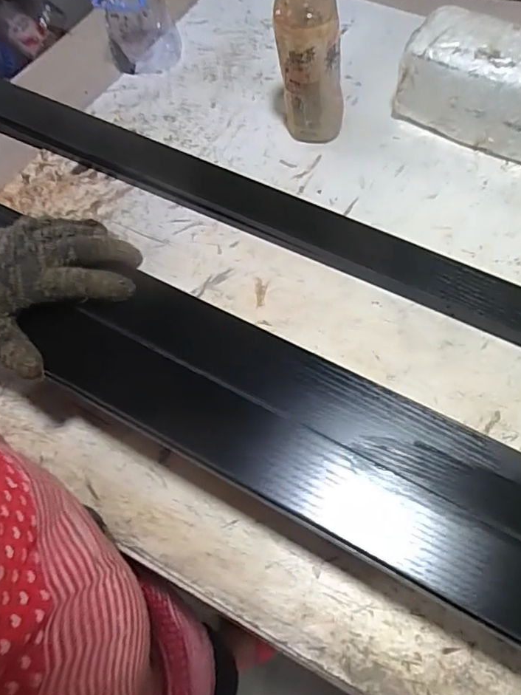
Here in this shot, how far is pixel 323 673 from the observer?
38.2 centimetres

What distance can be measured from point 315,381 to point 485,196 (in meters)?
0.374

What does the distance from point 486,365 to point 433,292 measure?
0.094 meters

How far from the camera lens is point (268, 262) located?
1.835 ft

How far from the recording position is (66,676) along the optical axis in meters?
0.223

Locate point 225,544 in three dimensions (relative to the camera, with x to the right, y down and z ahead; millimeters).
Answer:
(-26, 170, 428)

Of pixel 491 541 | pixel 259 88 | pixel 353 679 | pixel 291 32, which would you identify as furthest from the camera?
pixel 259 88

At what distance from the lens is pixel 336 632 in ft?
1.267

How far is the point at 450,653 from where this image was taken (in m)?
0.366

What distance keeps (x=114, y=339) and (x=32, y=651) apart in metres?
0.232

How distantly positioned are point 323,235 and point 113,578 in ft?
1.256

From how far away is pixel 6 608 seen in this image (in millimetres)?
211

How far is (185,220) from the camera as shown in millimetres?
607

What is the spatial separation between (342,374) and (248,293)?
0.213 meters

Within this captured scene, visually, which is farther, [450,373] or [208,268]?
[208,268]

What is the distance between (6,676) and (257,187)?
0.509m

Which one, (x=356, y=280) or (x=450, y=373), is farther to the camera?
(x=356, y=280)

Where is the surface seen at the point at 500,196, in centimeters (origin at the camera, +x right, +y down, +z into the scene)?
(29.7, -18.6, 55.6)

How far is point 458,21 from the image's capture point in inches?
21.26

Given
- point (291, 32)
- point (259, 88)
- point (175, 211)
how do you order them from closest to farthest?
1. point (291, 32)
2. point (175, 211)
3. point (259, 88)

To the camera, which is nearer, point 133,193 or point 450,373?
point 450,373

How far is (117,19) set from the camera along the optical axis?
0.732 m

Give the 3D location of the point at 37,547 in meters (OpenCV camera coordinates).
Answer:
(-0.101, 0.093, 0.245)
